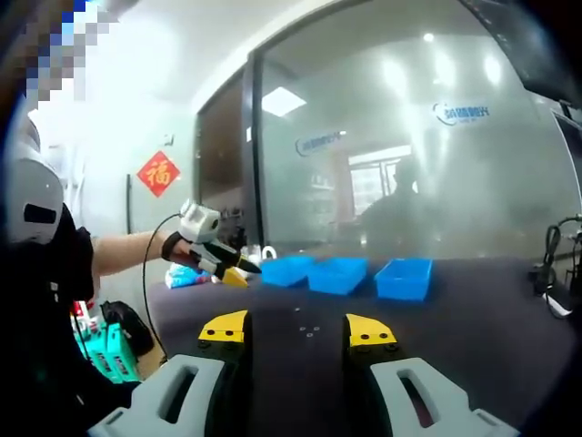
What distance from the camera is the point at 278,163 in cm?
97.9

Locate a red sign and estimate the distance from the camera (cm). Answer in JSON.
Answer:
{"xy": [157, 173], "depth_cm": 138.9}

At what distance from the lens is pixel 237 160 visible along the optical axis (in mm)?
1303

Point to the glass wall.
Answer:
(400, 164)

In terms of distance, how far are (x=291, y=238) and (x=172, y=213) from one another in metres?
1.278

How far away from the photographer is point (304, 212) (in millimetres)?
904

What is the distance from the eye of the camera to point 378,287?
376 millimetres

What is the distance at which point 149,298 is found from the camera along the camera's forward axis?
41.6 cm

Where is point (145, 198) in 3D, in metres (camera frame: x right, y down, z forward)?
(-1.400, -0.230, 1.314)

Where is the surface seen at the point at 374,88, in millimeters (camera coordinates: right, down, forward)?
(290, -538, 587)

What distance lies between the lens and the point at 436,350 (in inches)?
6.45

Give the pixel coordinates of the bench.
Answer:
[473, 319]

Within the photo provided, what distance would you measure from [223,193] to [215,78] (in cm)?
122.4

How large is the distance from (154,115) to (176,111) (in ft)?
0.873

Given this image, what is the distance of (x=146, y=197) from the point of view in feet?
4.329

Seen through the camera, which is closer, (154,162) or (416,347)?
(416,347)

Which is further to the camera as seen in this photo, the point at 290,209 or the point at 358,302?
the point at 290,209

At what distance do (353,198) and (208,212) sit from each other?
1.827 feet

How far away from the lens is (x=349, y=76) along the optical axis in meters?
0.644

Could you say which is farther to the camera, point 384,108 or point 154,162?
point 154,162
